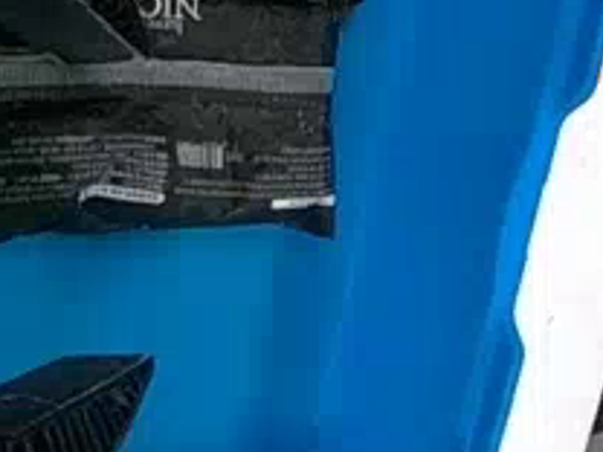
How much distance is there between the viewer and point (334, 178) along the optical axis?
22.8cm

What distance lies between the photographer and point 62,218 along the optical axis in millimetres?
187

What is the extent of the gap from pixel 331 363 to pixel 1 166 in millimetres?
149

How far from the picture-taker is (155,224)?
0.20 meters

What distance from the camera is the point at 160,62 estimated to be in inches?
7.46

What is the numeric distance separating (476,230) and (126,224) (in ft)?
0.37

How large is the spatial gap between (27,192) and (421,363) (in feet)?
0.47

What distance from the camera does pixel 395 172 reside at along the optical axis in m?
0.24

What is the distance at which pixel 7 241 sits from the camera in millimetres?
198

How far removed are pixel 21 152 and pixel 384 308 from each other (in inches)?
5.46

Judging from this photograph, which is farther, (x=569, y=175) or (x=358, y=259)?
(x=569, y=175)

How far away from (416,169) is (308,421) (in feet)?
0.40

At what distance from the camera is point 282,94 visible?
208mm

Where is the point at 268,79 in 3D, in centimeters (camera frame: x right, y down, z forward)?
(-1.0, -4.8, 20.4)

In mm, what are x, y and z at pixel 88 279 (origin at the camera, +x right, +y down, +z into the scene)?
(-68, 17, 214)

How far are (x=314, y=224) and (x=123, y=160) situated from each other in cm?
7.0

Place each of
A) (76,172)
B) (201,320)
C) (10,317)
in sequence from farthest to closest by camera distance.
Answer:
(201,320), (10,317), (76,172)

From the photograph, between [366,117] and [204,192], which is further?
[366,117]

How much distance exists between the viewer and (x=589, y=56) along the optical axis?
18.2 cm

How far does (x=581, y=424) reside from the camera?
37.9 cm

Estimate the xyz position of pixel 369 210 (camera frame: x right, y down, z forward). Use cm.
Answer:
(2.8, -0.7, 25.0)

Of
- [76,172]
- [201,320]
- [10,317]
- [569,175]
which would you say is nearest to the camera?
[76,172]

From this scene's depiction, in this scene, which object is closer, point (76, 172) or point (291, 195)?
point (76, 172)
